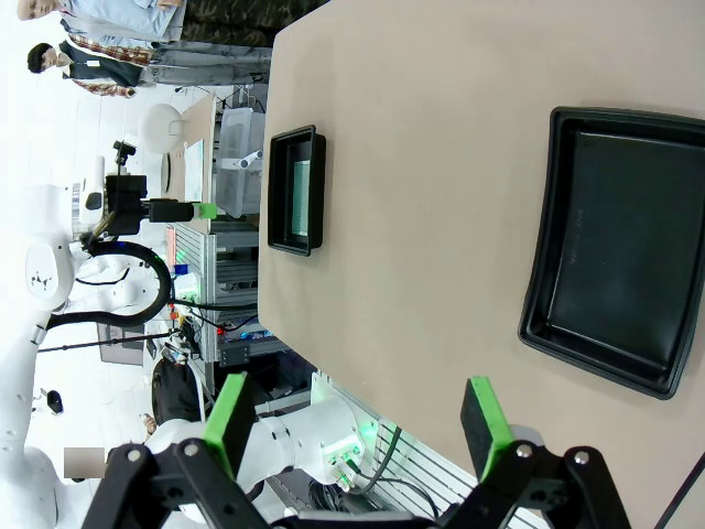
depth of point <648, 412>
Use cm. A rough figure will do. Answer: around 23 cm
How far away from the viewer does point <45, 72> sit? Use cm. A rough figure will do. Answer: around 185 cm
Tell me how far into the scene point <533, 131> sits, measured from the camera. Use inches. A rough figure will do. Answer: around 12 in
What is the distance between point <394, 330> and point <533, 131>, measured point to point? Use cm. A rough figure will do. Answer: around 27 cm
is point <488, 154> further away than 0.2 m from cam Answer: yes
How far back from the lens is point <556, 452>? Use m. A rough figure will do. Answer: around 0.30 m
